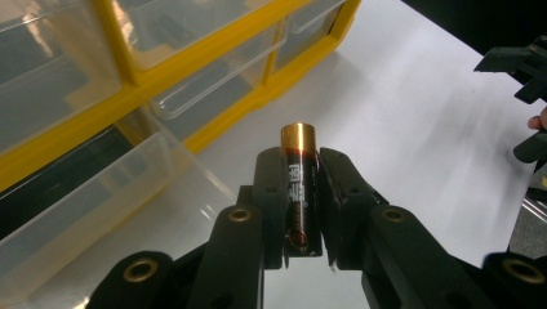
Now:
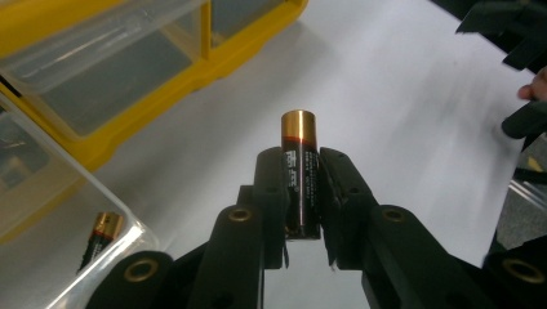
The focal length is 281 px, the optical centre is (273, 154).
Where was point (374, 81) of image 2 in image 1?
[401, 106]
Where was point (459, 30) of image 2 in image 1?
[477, 69]
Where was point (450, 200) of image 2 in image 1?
[467, 213]
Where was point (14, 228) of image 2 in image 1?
[123, 219]
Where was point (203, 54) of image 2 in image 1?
[262, 82]
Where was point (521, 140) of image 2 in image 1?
[533, 164]
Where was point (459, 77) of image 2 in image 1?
[476, 104]
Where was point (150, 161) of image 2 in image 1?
[217, 170]
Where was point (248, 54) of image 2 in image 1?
[294, 81]
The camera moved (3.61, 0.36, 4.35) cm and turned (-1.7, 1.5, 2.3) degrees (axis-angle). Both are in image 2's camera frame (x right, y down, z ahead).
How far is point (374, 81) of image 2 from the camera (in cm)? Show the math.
In image 1: (401, 106)
Lens distortion: small
Without the rotation = (401, 106) rotated by (1.7, -1.5, -2.3) degrees = (391, 93)
Parallax in x = 391 − 374 = 17 px
Pixels from centre = 391 − 273 = 118 px
Depth = (focal length × move right − pixels from centre × move ahead) ÷ parallax = (281 × 3.61 − 118 × 4.35) ÷ 17 = (1014.41 − 513.3) ÷ 17 = 501.11 ÷ 17 = 29.5 cm
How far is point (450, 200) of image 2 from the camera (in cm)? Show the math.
In image 1: (467, 213)
Lens distortion: small
Without the rotation = (467, 213) rotated by (1.7, -1.5, -2.3) degrees = (457, 196)
Parallax in x = 457 − 450 = 7 px, too small to triangulate
Depth by eye ≈ 26.2 cm
